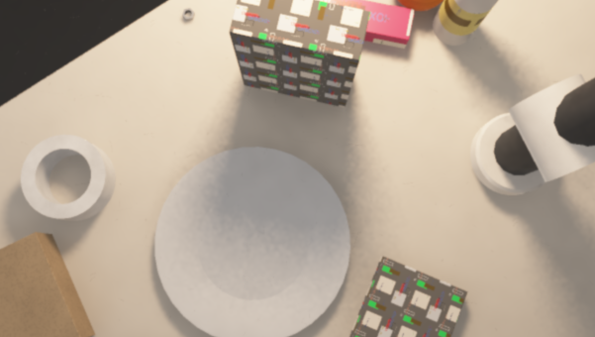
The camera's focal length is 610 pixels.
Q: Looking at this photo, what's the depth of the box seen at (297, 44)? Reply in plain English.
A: Looks like 686 millimeters.
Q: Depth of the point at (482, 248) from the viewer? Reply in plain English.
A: The point at (482, 248) sits about 857 millimeters away.
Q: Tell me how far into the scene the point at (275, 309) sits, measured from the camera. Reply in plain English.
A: I'd estimate 833 millimeters.
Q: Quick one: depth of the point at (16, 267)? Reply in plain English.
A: Estimated at 794 millimeters.
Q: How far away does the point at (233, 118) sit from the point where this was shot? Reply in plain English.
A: Maybe 885 millimeters.
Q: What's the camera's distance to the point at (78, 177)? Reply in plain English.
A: The camera is 870 millimeters from the point at (78, 177).
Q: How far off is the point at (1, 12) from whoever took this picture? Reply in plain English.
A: Estimated at 1553 millimeters.
